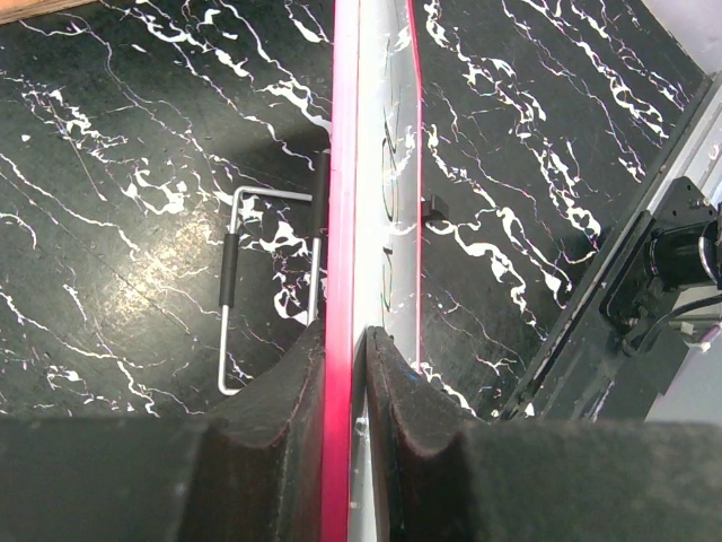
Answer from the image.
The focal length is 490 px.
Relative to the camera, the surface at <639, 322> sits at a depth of 483 mm.
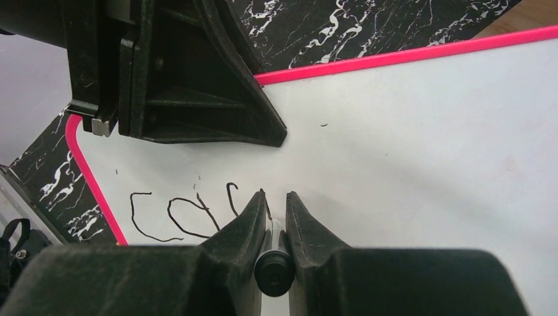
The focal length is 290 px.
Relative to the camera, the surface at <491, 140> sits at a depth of 165 mm.
